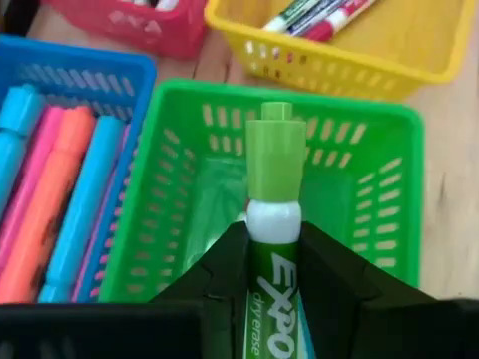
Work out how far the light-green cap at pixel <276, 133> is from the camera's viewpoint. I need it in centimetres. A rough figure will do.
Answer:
9 cm or so.
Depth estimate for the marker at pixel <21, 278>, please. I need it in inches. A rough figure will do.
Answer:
The depth is 6 in.
